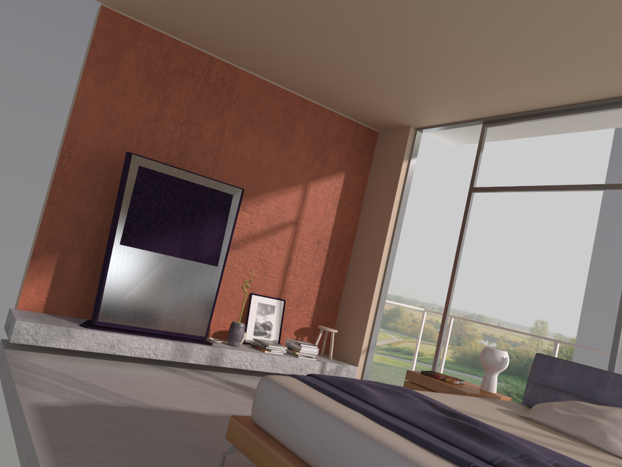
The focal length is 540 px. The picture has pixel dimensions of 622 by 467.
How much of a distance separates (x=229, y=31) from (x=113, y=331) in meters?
2.90

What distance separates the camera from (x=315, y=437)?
90.8 inches

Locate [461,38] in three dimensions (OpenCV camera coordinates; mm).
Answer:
(1157, -1492, 4128)

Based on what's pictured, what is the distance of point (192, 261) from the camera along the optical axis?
515cm

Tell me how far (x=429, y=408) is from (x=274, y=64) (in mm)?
3948

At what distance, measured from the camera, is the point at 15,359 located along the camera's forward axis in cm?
413

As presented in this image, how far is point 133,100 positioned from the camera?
5206 millimetres

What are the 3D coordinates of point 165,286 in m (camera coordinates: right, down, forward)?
(-1.35, 0.49, 5.00)

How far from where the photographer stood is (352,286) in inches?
259

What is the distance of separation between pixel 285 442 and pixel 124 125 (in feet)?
12.2

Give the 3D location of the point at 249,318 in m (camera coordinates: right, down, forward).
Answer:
(-0.67, 0.94, 5.95)

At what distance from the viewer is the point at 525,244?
22.6 m

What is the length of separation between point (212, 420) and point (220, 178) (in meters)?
2.75

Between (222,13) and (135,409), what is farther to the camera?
(222,13)

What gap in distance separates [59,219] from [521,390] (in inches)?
838

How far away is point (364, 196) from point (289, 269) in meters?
1.39

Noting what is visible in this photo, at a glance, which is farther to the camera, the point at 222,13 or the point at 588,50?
the point at 222,13

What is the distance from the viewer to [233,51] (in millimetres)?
5425

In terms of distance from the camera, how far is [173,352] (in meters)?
4.95

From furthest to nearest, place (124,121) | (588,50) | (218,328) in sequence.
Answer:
(218,328) > (124,121) > (588,50)

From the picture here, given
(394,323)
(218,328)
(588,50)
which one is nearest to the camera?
(588,50)

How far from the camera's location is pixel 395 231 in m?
6.33

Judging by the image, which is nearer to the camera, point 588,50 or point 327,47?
point 588,50
